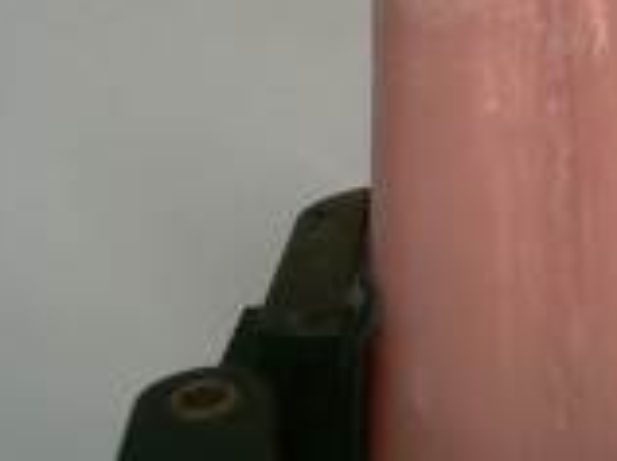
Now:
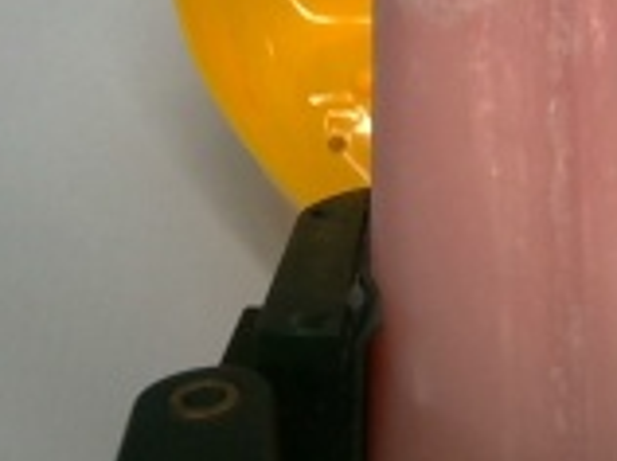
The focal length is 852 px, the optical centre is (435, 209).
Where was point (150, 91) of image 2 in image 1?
out of view
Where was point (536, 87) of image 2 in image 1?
moved
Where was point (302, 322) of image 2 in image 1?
on the gripper
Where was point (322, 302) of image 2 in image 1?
on the gripper
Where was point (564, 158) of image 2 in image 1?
moved
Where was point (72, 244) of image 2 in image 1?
out of view
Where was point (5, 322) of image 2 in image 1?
out of view
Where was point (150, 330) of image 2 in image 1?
out of view
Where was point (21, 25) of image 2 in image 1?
out of view
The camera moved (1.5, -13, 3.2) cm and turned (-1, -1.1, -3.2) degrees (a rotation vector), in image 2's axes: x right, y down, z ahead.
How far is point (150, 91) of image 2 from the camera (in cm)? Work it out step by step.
In image 1: out of view, so can't triangulate
Depth by eye ≈ 23.1 cm
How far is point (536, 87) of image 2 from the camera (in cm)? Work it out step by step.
In image 1: it moved, so can't triangulate
Depth by eye ≈ 7.7 cm
